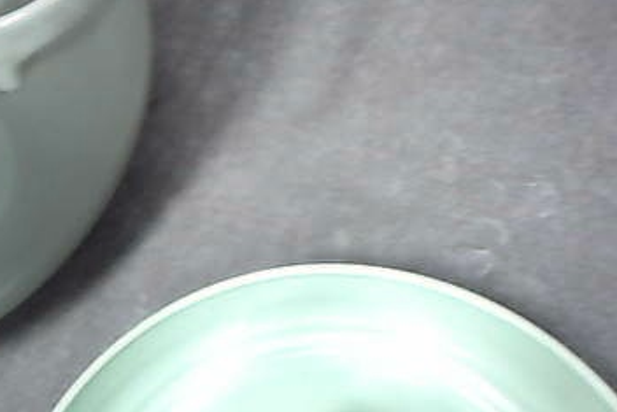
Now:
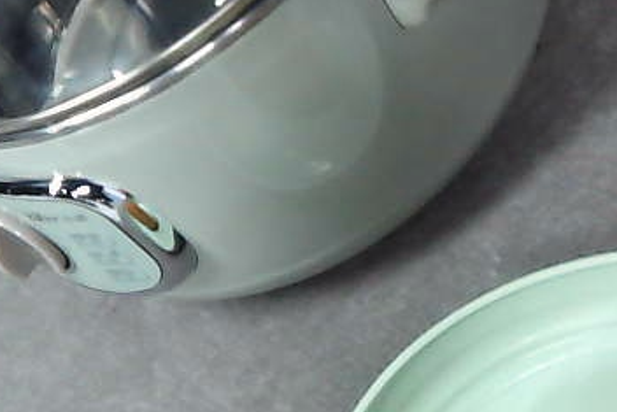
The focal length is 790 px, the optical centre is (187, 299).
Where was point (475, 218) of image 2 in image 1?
[121, 261]
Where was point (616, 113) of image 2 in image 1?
[224, 156]
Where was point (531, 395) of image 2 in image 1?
out of view
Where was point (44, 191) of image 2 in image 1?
out of view
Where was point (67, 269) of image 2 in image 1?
out of view
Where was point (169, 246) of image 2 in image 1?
out of view
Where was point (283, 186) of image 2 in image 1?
out of view
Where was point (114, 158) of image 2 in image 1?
out of view
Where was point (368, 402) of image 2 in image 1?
out of view
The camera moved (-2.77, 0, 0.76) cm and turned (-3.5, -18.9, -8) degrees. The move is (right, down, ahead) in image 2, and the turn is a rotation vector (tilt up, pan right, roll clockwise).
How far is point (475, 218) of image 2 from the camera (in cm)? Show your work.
In image 1: (121, 261)
Lens distortion: small
Without the rotation = (121, 261) rotated by (3.5, 18.9, 8) degrees = (395, 220)
Disparity in x = 395 - 475 = -80 px
Pixels from centre = 395 - 187 = 208 px
Depth = (focal length × move right - pixels from centre × move ahead) / disparity = (790 × (-2.77) - 208 × 0.76) / (-80) = (-2188.3 - 158.08) / (-80) = -2346.38 / (-80) = 29.3 cm
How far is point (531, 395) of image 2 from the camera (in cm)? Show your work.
In image 1: out of view, so can't triangulate
Depth ≈ 25.4 cm
